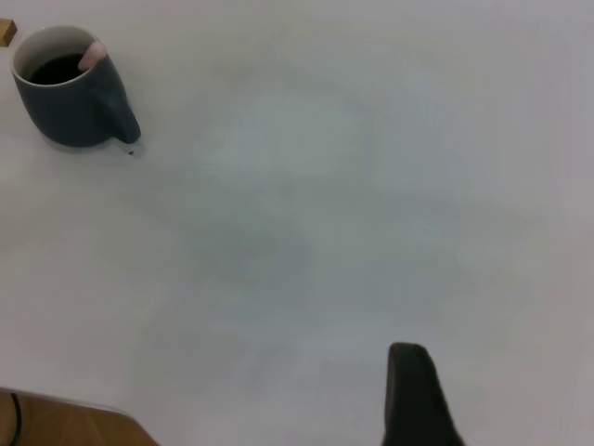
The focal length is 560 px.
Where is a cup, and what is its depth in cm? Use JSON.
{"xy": [79, 111], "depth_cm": 55.5}
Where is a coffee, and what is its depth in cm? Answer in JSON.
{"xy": [58, 70], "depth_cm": 58.4}
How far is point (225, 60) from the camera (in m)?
0.651
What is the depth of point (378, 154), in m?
0.588
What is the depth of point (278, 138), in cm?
59.6
